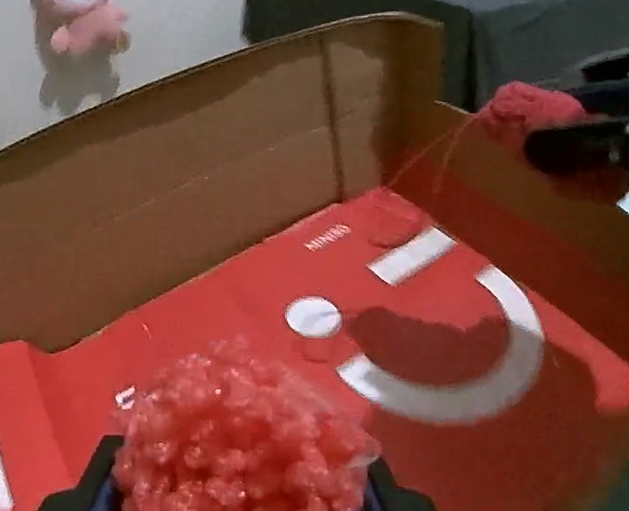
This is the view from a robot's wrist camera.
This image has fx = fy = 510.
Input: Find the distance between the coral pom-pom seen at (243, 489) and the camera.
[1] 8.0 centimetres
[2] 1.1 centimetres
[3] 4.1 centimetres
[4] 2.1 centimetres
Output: 1
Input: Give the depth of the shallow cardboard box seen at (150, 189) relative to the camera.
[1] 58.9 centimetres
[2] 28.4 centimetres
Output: 2
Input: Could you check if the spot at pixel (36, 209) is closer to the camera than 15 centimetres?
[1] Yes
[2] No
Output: 2
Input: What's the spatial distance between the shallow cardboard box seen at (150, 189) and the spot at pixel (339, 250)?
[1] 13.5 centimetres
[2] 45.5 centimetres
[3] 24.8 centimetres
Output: 1
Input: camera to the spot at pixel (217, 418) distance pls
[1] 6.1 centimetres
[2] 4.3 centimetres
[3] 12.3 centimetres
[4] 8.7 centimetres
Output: 4
